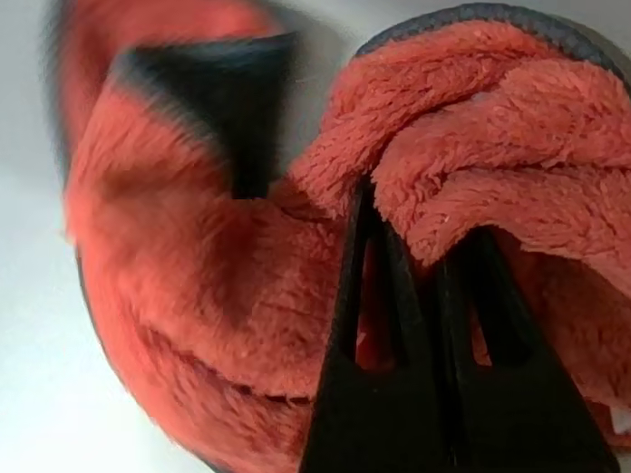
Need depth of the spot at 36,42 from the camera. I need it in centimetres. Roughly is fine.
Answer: approx. 21cm
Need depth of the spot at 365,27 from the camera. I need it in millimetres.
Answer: approx. 182mm
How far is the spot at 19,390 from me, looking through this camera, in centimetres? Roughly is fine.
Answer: approx. 21cm
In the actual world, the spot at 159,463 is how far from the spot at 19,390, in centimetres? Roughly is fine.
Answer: approx. 6cm
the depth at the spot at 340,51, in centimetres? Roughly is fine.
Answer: approx. 18cm
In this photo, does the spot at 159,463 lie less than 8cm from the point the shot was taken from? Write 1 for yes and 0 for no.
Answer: 0
